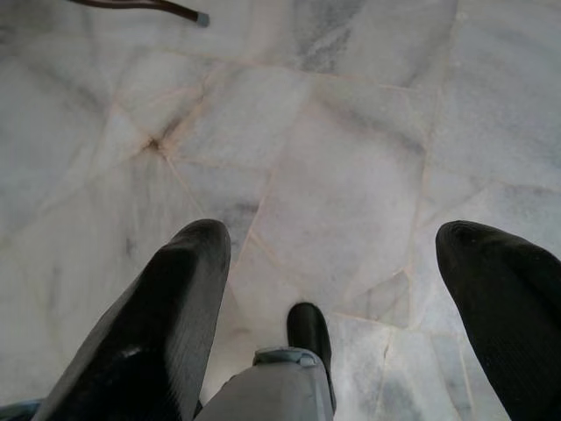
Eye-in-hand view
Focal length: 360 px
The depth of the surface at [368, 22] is 0.768 meters.
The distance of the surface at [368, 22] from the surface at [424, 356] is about 0.686 meters.
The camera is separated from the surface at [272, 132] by 0.739 meters.
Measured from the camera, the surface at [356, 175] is 0.695 meters away.
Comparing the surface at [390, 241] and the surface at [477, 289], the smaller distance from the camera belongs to the surface at [477, 289].
